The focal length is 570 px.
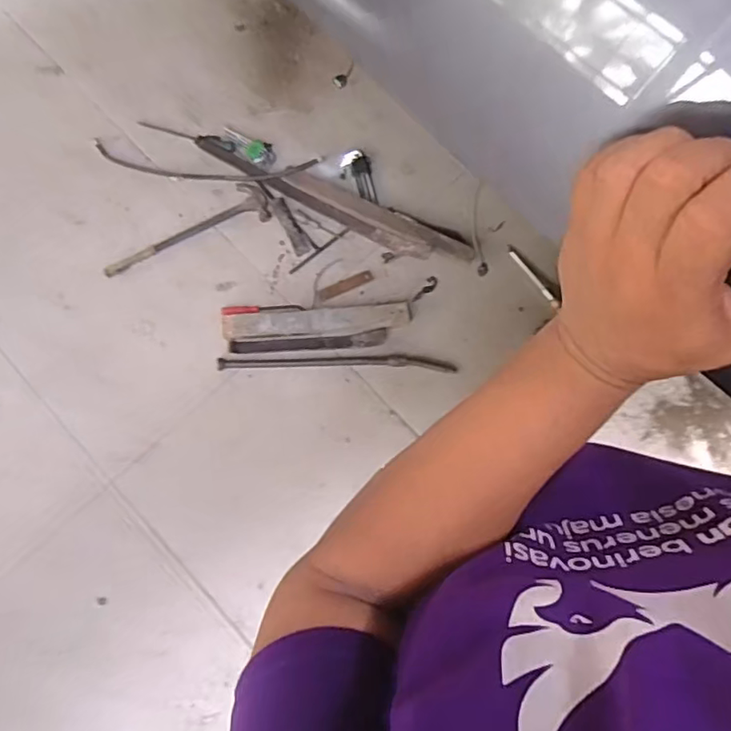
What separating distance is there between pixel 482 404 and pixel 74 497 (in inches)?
47.55

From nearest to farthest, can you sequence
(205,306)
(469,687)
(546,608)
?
(469,687) < (546,608) < (205,306)

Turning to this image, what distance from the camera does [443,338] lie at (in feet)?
4.66

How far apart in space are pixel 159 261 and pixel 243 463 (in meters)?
0.56

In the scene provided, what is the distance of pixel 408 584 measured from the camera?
0.32 metres

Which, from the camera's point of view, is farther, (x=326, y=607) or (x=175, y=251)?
(x=175, y=251)

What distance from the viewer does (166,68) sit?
62.19 inches

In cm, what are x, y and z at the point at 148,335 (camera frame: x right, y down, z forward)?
(-54.0, -7.6, 138.9)

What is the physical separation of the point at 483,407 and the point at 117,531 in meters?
1.17

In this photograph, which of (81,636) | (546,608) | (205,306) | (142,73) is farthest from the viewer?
(142,73)

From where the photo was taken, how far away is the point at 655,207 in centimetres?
24.1

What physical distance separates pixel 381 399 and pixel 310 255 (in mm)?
422

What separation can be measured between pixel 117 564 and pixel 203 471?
0.27m

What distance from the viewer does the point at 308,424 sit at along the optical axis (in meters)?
1.36

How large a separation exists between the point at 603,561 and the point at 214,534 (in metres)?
1.13

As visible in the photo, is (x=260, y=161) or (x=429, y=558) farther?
(x=260, y=161)

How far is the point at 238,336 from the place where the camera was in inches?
54.58

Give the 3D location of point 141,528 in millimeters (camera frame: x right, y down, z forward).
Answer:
(-510, 368, 1272)

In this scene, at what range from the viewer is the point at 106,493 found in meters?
1.28

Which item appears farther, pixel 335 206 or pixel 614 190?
pixel 335 206

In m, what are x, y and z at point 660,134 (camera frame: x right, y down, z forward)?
(0.129, -0.101, 0.257)

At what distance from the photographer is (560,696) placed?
0.23 meters

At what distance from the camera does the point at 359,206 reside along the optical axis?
1.50 meters
